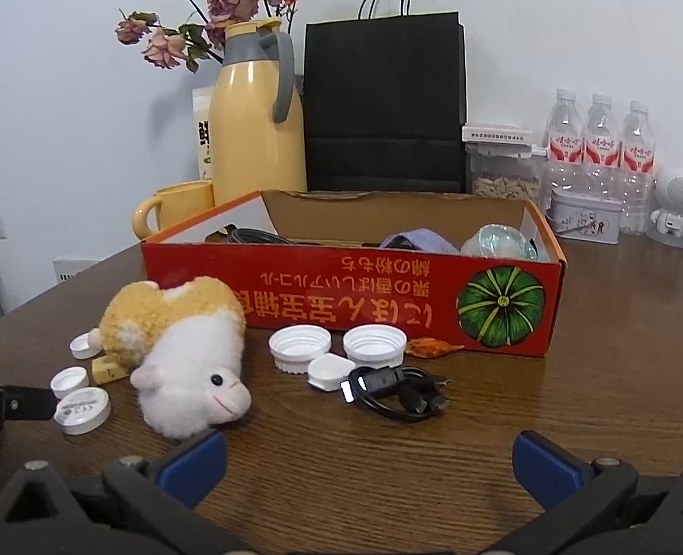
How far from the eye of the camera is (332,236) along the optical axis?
0.539m

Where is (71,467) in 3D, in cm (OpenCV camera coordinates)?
(-15.4, 10.0, 19.6)

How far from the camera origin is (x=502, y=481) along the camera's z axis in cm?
18.1

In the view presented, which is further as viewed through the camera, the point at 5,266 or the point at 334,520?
the point at 5,266

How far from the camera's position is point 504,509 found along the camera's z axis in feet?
0.540

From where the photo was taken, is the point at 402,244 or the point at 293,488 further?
the point at 402,244

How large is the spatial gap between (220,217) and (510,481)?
1.258 feet

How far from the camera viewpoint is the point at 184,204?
0.613 m

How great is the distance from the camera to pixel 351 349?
27.6 centimetres

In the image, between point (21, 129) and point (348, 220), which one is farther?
point (21, 129)

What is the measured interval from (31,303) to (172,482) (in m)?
0.493

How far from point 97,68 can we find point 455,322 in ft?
3.675

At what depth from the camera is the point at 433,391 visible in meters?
0.231

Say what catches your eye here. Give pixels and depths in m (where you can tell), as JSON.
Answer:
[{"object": "coiled black cable", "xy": [400, 386]}, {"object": "labelled white lid", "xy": [84, 409], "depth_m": 0.232}, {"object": "yellow thermos jug", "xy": [255, 122], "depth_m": 0.563}, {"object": "red cardboard box", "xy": [359, 288], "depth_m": 0.301}, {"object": "black paper bag", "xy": [386, 105], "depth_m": 0.636}]

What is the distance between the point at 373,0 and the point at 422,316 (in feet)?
2.111

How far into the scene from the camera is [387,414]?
22.8cm

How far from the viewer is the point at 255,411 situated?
0.244m

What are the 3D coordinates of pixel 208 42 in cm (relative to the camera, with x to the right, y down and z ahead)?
(-24.5, -43.4, 69.8)
